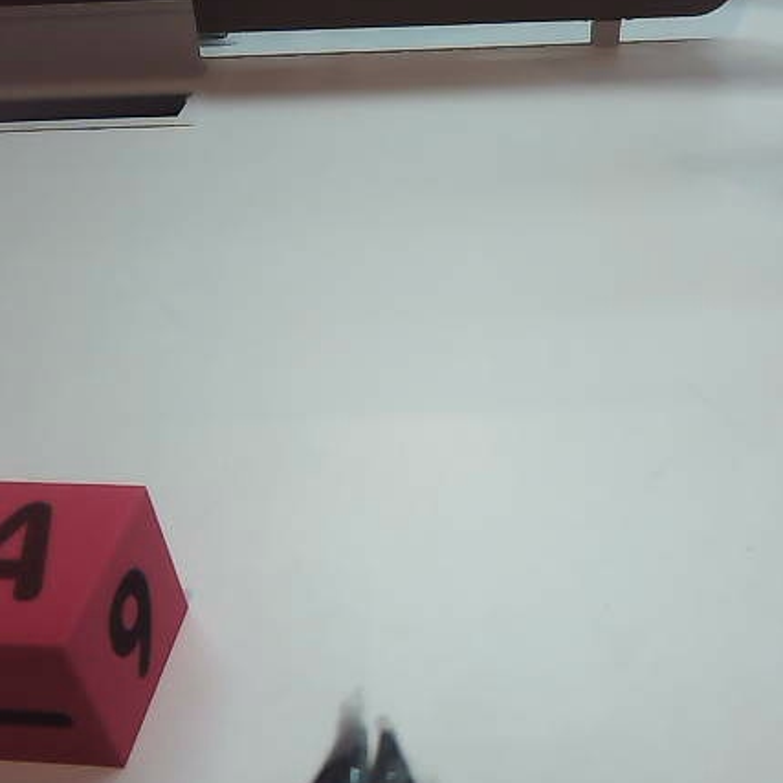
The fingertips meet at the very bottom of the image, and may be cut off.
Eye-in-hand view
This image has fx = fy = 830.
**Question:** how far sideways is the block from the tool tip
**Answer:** 9 cm left, approximately.

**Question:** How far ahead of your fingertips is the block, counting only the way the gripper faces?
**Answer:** It's 7 cm.

